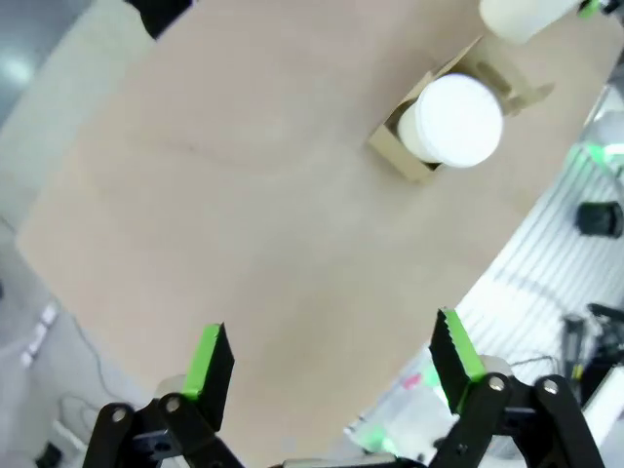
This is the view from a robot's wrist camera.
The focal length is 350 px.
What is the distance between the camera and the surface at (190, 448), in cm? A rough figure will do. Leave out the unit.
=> 7
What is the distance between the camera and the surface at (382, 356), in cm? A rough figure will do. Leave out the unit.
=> 49
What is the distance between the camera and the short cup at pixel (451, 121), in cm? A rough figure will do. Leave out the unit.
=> 30
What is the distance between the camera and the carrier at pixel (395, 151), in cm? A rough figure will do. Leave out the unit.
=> 44
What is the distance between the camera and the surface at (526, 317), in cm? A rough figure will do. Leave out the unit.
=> 65
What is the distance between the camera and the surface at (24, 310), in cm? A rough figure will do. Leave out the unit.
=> 138
